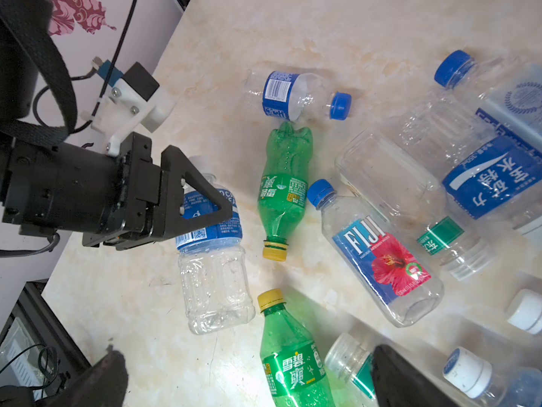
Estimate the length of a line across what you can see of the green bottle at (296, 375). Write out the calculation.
Physical size ~ 5.7 cm
Opposite edges: (269, 384), (323, 368)
Apparent size = sqrt((323 - 269)**2 + (384 - 368)**2) = 56 px
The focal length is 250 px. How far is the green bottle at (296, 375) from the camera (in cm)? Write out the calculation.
Depth = focal length * physical size / apparent size = 250 * 5.7 / 56 = 25.4 cm
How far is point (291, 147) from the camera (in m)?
0.314
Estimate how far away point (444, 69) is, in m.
0.278
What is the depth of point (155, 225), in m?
0.173
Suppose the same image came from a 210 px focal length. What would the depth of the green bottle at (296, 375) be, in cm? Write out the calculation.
Depth = focal length * physical size / apparent size = 210 * 5.7 / 56 = 21.4 cm
